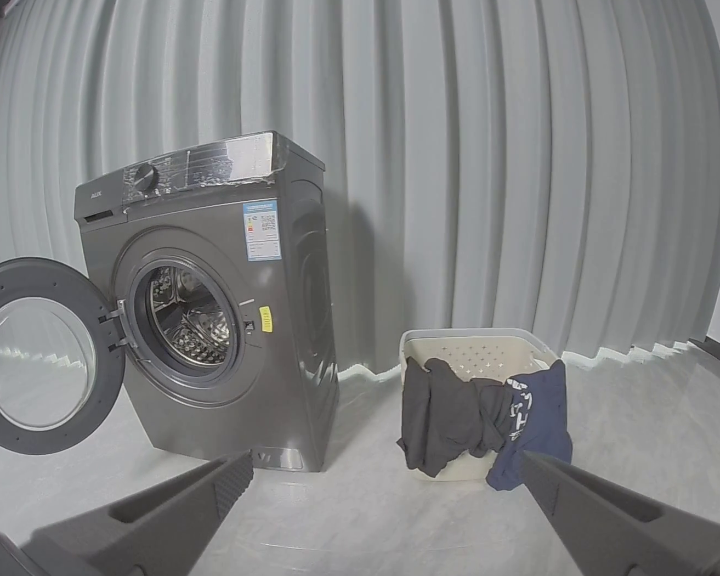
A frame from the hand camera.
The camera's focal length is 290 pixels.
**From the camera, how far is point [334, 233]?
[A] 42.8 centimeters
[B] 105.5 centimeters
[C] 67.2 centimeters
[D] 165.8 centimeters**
B

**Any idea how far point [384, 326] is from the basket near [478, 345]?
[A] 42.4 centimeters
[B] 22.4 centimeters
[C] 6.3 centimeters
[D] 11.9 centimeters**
A

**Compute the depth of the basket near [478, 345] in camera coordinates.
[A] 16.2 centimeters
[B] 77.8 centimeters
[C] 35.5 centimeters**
B

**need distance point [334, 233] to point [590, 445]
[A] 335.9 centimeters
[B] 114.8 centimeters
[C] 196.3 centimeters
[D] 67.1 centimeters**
B

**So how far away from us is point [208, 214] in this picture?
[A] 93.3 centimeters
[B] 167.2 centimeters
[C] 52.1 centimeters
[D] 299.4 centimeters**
C

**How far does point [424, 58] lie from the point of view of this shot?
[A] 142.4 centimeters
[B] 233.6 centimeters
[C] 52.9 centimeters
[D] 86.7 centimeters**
D

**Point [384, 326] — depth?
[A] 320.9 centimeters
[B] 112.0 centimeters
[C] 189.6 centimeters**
B

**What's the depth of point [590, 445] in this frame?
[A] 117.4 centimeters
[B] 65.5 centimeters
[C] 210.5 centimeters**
B

